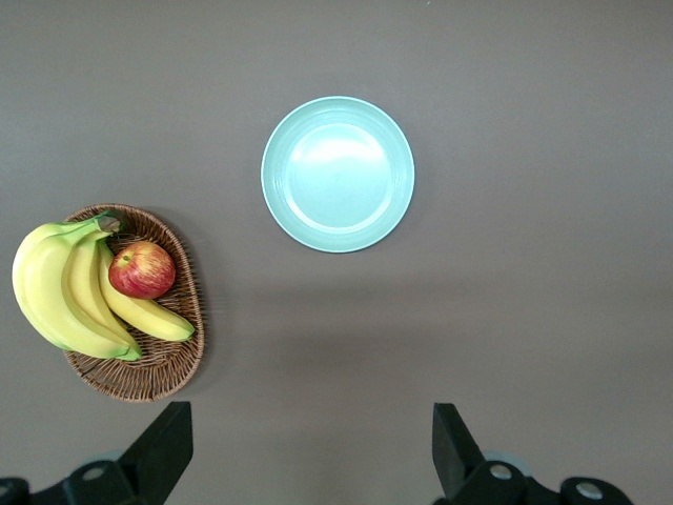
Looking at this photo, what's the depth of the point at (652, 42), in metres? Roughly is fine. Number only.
0.51
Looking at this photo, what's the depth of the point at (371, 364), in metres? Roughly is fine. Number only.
0.58
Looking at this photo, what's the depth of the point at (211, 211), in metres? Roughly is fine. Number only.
0.56
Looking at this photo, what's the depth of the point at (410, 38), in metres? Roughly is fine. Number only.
0.52
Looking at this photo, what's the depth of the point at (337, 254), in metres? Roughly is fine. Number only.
0.56
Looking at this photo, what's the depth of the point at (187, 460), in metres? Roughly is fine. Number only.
0.15
